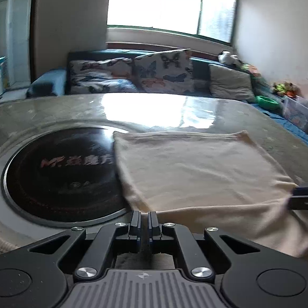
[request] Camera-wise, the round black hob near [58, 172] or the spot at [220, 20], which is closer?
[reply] The round black hob near [58, 172]
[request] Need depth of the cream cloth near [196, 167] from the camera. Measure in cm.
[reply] Around 27.6 centimeters
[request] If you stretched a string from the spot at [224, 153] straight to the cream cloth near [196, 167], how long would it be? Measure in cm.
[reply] Around 7.6 centimeters
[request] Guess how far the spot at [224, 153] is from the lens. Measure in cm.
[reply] Around 31.8 centimeters
